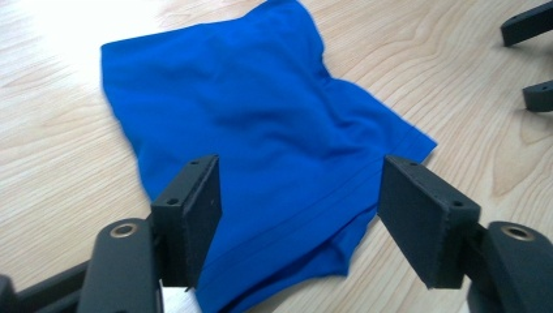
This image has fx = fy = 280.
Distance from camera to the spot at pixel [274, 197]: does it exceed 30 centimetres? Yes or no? no
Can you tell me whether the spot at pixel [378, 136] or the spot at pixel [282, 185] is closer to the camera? the spot at pixel [282, 185]
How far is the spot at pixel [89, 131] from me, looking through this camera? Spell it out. nineteen centimetres
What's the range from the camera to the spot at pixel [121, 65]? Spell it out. twenty-one centimetres
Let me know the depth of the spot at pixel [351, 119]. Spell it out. eighteen centimetres
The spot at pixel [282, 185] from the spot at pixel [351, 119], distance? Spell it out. seven centimetres
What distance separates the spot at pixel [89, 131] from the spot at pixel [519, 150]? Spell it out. twenty-nine centimetres
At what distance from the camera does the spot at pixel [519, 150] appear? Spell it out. nineteen centimetres
